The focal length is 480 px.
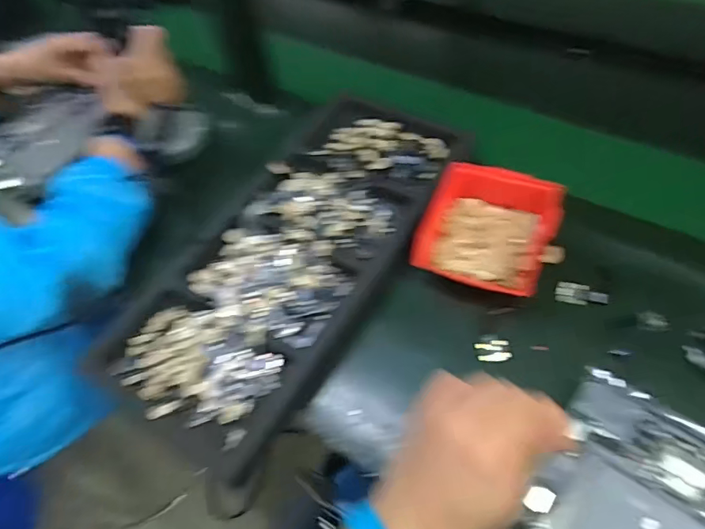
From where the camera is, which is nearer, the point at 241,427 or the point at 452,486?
the point at 452,486

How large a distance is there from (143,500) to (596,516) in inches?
43.20

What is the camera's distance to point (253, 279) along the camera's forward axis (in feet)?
1.839

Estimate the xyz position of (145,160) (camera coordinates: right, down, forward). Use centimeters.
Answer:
(-25.9, -13.1, 63.0)

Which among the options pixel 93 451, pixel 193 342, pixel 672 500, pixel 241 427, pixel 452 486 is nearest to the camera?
pixel 452 486

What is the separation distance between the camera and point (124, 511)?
1.156 m

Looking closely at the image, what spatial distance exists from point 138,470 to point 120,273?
0.785m

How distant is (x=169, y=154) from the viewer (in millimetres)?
646

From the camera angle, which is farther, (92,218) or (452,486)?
(92,218)

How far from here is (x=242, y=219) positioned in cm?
60.4

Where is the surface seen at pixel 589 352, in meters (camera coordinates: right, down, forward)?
(0.247, 0.091, 0.485)

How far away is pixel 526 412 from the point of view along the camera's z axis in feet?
1.004

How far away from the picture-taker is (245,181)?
64.4 cm

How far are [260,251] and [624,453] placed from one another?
42.4 cm

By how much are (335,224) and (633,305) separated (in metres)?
0.342

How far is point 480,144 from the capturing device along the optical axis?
1.135 m

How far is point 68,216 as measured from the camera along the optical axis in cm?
56.1

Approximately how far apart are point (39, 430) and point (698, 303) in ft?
2.866

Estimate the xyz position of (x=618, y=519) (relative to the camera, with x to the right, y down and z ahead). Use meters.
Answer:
(0.212, 0.203, 0.368)

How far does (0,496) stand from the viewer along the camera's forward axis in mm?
1090

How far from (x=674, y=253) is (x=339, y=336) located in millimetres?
384

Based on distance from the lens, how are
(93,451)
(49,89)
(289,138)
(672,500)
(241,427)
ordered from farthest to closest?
(93,451), (49,89), (289,138), (241,427), (672,500)

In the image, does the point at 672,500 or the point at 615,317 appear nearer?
the point at 672,500
